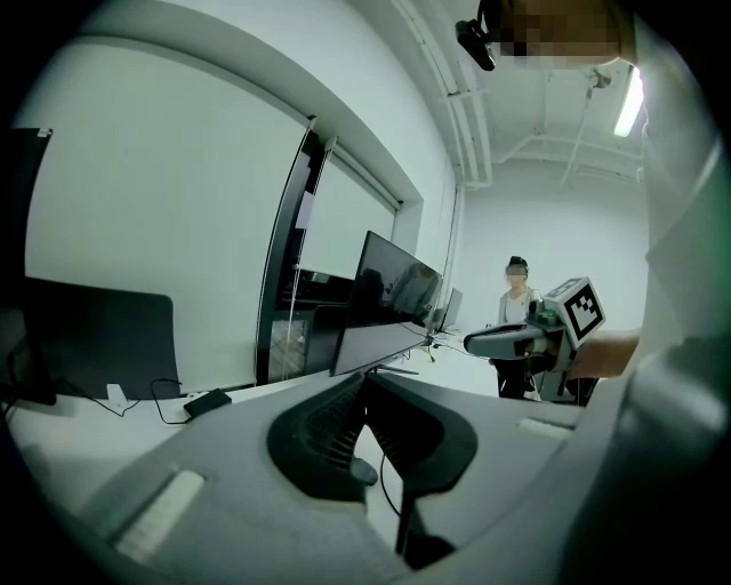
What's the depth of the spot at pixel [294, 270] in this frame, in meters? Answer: The camera is 0.735 meters from the spot at pixel [294, 270].
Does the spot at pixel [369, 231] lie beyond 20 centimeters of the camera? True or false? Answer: True
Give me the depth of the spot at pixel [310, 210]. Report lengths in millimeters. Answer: Around 717 millimeters.
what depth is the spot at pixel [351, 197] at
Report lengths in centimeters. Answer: The depth is 87.2 centimeters.
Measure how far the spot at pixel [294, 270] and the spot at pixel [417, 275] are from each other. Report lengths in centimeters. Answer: It comes to 52.1 centimeters.
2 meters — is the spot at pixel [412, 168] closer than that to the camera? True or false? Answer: True
